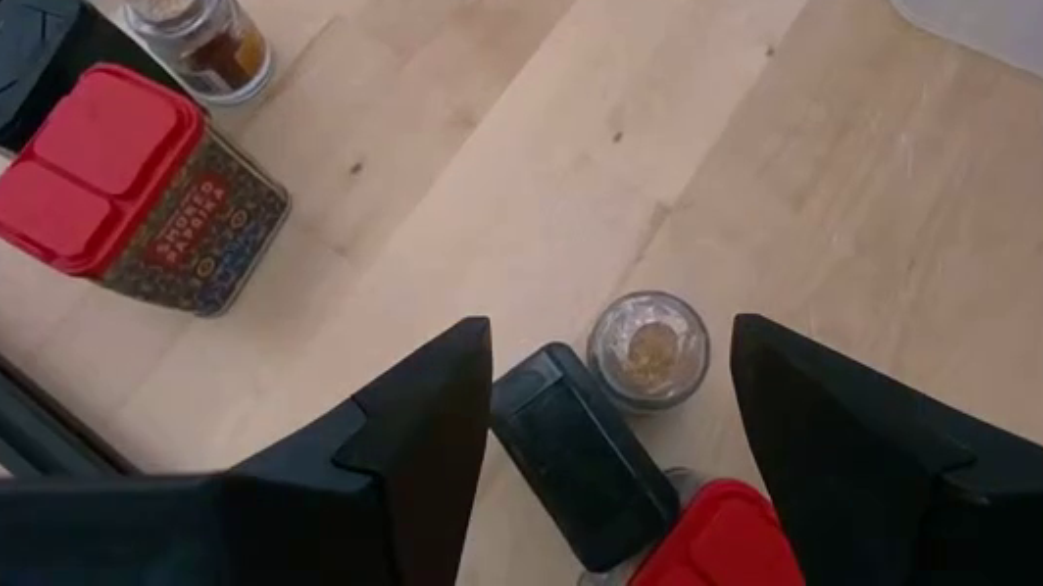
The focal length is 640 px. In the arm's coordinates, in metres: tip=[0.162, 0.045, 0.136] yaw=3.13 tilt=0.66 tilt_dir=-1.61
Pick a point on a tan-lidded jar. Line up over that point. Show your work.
Tan-lidded jar: at (651, 347)
Going straight down, the gripper lands at: (576, 386)
Offset right in the image ≈ 0.026 m
Offset up in the image ≈ 0.014 m
Image right, in the arm's axes = (cos(yaw), sin(yaw)) = (cos(3.13), sin(3.13)) = (-1.000, 0.012)
Image up, in the arm's axes = (-sin(yaw), cos(yaw)) = (-0.012, -1.000)
Move = offset right · image right + offset up · image up = 0.026 · (-1.000, 0.012) + 0.014 · (-0.012, -1.000) = (-0.026, -0.014) m
Goal = tip + move = (0.162, 0.045) + (-0.026, -0.014) = (0.136, 0.031) m
Length of the move = √((-0.026)² + (-0.014)²) = 0.030 m
Lined up before moving (within 0.02 m)? 0.030 ≥ 0.02, so no
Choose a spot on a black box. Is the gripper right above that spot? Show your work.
Black box: at (579, 457)
Going straight down, the gripper lands at: (576, 386)
Offset right in the image ≈ 0.000 m
Offset up in the image ≈ -0.018 m
Image right, in the arm's axes = (cos(yaw), sin(yaw)) = (cos(3.13), sin(3.13)) = (-1.000, 0.012)
Image up, in the arm's axes = (-sin(yaw), cos(yaw)) = (-0.012, -1.000)
Move = offset right · image right + offset up · image up = 0.000 · (-1.000, 0.012) + (-0.018) · (-0.012, -1.000) = (0.000, 0.018) m
Goal = tip + move = (0.162, 0.045) + (0.000, 0.018) = (0.162, 0.063) m
Length of the move = √(0.000² + 0.018²) = 0.018 m
Lined up (within 0.02 m)? 0.018 < 0.02, so yes
